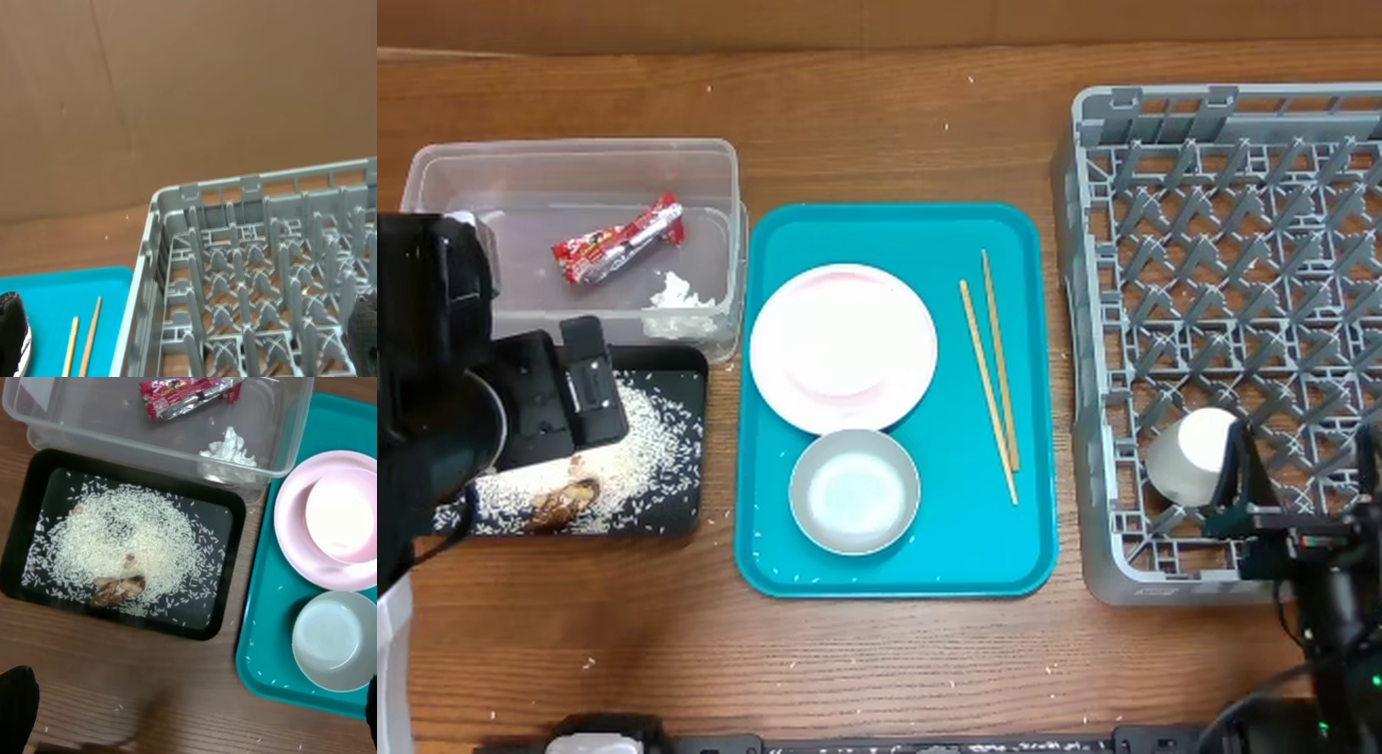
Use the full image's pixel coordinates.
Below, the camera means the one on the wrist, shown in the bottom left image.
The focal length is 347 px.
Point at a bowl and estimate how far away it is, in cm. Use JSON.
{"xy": [341, 640], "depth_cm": 45.0}
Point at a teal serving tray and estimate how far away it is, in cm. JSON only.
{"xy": [277, 658], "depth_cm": 44.7}
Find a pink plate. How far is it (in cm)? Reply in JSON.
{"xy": [290, 524], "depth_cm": 45.2}
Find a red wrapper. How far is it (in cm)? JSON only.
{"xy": [190, 393], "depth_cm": 42.3}
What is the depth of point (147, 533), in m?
0.449
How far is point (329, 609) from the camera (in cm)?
45.1
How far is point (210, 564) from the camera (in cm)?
45.3
